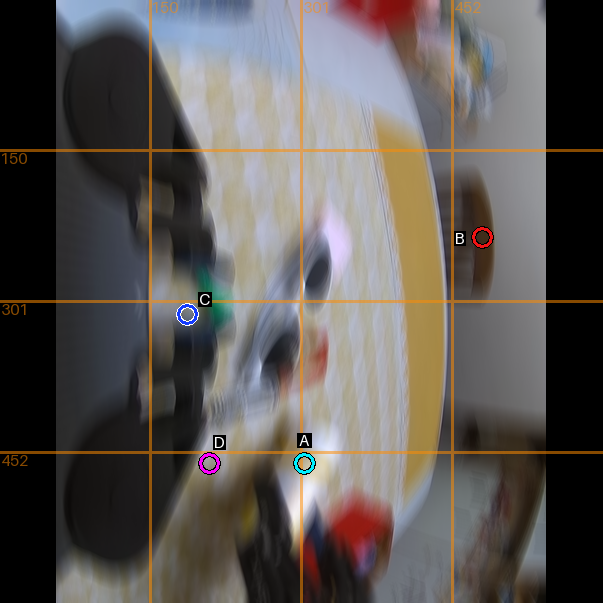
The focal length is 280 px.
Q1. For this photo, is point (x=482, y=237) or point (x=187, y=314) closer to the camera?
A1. Point (x=187, y=314)

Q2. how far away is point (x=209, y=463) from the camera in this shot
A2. Roughly 17.2cm

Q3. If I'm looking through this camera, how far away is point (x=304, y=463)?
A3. Roughly 17.6cm

